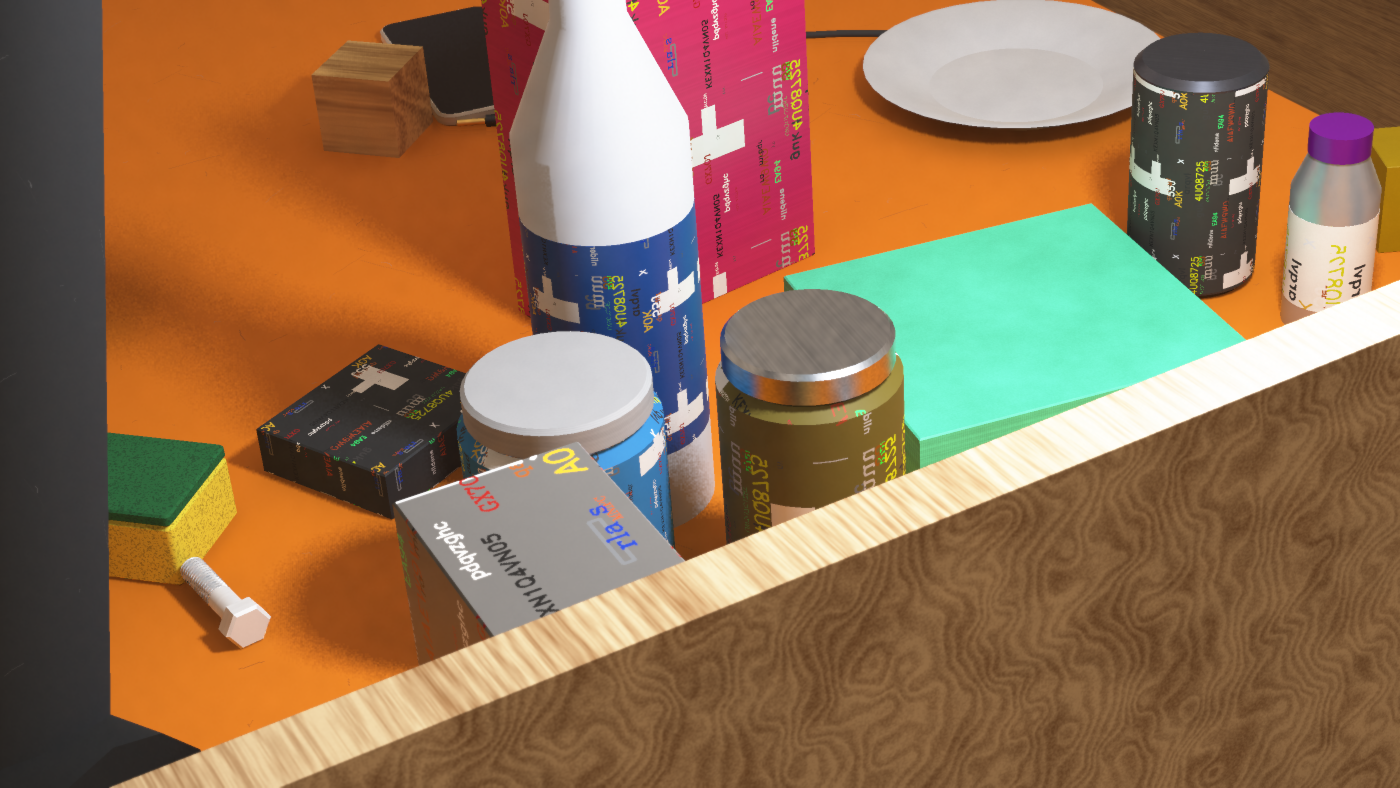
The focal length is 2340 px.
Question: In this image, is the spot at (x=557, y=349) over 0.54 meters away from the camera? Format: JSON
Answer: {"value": true}

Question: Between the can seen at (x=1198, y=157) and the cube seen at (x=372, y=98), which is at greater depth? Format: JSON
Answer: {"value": "cube"}

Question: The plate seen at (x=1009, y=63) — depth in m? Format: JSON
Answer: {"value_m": 1.44}

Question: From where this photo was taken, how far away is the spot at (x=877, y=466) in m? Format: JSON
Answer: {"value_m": 0.93}

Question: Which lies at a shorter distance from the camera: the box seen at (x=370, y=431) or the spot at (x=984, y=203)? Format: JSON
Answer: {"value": "box seen at (x=370, y=431)"}

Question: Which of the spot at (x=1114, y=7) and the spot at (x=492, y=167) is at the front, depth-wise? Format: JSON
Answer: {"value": "spot at (x=492, y=167)"}

